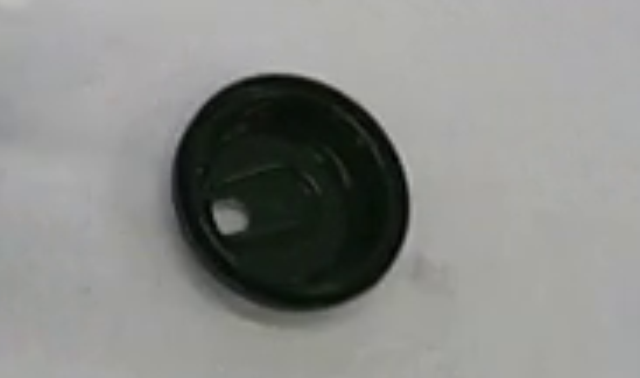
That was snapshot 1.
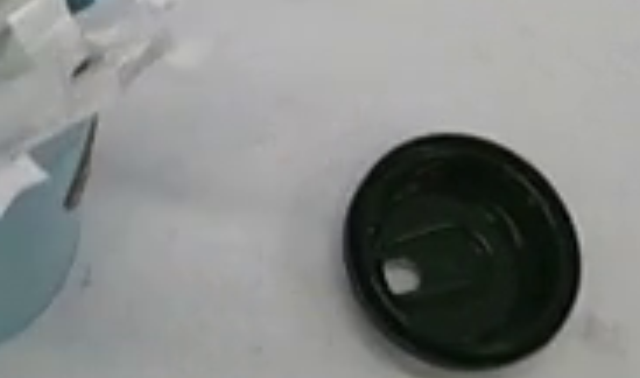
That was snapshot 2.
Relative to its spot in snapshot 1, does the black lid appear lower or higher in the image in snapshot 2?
lower
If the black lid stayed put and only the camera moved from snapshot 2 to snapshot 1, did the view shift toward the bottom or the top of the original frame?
the bottom
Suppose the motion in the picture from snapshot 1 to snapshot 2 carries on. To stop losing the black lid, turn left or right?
right
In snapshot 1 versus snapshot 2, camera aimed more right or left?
right
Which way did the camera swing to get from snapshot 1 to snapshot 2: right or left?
left
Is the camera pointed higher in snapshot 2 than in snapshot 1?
yes
